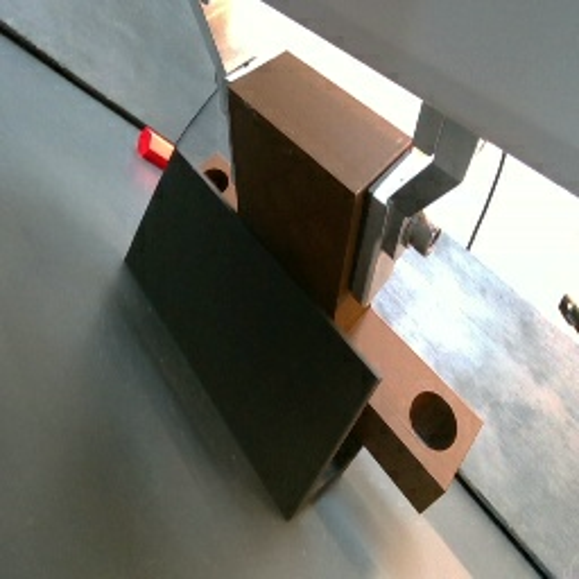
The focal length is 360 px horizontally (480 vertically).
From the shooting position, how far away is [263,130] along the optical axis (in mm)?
121

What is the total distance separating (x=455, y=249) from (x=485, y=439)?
18.2 cm

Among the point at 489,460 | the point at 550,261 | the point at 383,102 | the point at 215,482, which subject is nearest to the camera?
the point at 215,482

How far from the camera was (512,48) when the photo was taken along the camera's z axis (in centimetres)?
5.4

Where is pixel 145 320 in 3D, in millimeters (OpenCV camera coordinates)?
(-58, 9, 149)

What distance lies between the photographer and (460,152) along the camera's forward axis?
8.8cm

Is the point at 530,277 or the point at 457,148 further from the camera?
the point at 530,277

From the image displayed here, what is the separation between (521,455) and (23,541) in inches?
14.25

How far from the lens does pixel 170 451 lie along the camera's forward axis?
0.106m

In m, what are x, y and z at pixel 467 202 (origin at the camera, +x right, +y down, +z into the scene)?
(0.410, -0.149, 0.782)

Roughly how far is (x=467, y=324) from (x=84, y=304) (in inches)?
14.36

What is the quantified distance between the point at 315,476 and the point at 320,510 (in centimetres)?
2.6

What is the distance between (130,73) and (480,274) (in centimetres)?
45.5

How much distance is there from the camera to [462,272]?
411mm

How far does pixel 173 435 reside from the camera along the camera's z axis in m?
0.112

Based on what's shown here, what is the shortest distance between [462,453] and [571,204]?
0.936 meters

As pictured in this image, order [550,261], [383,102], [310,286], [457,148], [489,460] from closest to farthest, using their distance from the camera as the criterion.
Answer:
[457,148]
[310,286]
[489,460]
[550,261]
[383,102]

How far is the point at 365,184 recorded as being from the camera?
0.105 metres

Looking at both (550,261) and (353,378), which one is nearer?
(353,378)

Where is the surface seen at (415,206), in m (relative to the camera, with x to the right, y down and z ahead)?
(0.037, -0.018, 0.098)

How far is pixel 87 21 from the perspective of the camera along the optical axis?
377 millimetres

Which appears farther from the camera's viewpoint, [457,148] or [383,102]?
[383,102]

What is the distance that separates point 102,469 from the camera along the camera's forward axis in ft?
0.285
